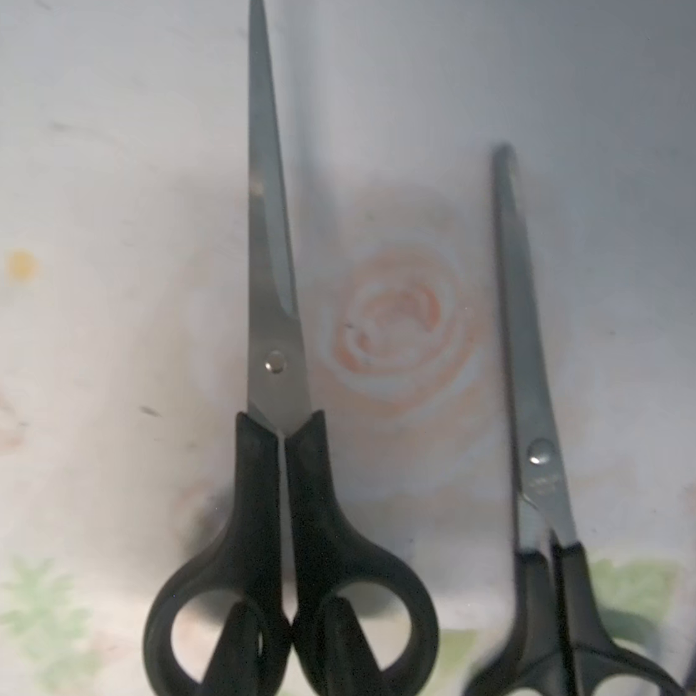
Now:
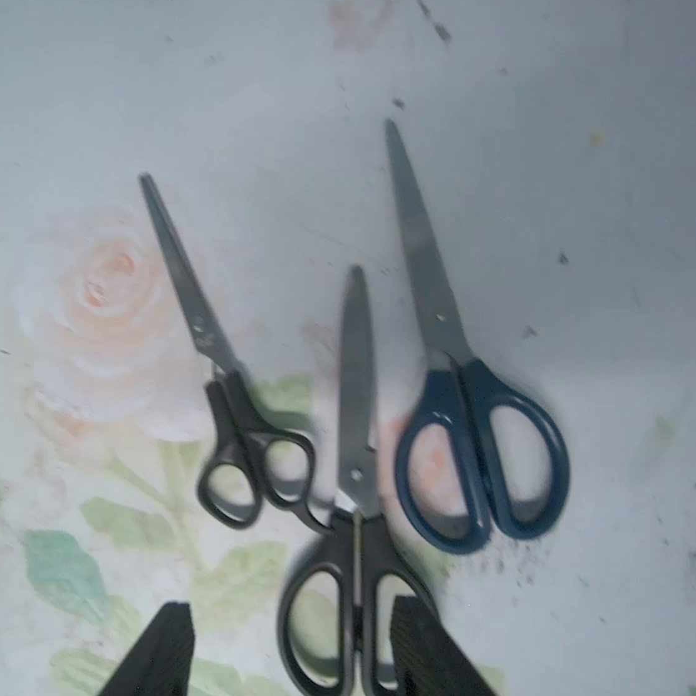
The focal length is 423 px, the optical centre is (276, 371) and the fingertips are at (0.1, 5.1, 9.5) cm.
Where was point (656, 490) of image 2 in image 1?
out of view
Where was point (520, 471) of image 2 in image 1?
out of view
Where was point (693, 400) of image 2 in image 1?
out of view
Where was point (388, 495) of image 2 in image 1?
out of view
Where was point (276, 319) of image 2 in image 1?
[653, 466]
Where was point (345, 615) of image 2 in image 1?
out of view
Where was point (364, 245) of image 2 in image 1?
out of view
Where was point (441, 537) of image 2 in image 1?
out of view
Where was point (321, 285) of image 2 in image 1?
out of view
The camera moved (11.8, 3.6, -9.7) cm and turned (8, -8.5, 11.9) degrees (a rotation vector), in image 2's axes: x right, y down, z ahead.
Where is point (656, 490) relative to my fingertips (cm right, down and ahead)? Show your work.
In image 1: out of view, so can't triangulate
Depth: about 17.2 cm
Right of the camera: about 15.5 cm
Down from the camera: about 4.5 cm
Offset = (right, down, depth) - fingertips = (15.5, 4.5, 17.2) - (0.1, 5.1, 9.5) = (15.4, -0.6, 7.7) cm
Would the fingertips close on that exact spot? no
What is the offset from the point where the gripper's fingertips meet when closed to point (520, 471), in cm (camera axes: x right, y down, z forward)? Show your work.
In image 1: out of view, so can't triangulate
Depth: about 17.7 cm
Right of the camera: about 10.2 cm
Down from the camera: about 3.9 cm
Offset = (right, down, depth) - fingertips = (10.2, 3.9, 17.7) - (0.1, 5.1, 9.5) = (10.1, -1.2, 8.2) cm
Would the fingertips close on that exact spot? no
